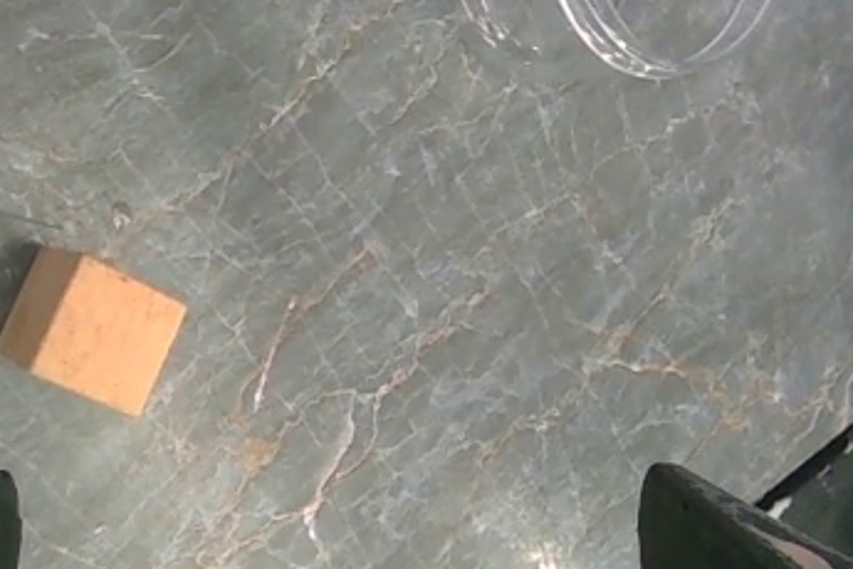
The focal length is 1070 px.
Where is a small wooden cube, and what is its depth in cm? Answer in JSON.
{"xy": [92, 327], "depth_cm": 24.3}
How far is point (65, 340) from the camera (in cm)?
24.0
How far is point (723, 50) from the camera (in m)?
0.377
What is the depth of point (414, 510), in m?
0.340
